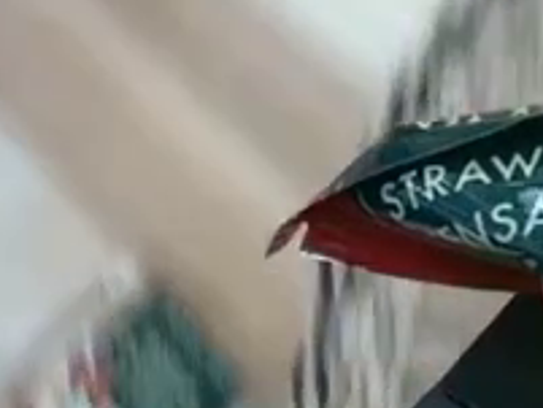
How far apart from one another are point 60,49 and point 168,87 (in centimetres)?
3.7

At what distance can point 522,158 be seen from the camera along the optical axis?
0.086 m

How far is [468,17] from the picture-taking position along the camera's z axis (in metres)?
0.243

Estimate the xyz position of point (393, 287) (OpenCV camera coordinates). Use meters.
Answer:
(0.033, 0.023, 0.241)

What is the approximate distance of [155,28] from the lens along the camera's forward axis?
0.276m

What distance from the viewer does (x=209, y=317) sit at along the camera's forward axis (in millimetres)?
258

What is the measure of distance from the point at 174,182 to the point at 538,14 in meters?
0.115

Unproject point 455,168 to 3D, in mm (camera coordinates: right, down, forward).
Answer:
(19, -4, 89)

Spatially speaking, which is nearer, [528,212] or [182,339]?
[528,212]

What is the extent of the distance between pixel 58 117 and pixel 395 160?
0.205 metres

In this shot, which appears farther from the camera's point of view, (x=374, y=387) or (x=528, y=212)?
(x=374, y=387)

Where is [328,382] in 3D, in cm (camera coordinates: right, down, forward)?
(1.6, 4.8, 24.4)

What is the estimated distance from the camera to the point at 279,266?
9.97 inches

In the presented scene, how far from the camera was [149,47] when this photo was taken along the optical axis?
10.86 inches

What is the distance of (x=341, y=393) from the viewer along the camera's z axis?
0.796 ft

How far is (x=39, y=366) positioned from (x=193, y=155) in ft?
0.236

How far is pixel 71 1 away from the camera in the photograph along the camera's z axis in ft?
0.941

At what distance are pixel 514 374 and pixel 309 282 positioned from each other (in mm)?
174

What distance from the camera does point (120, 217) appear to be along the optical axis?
0.892ft

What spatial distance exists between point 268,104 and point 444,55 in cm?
5.3
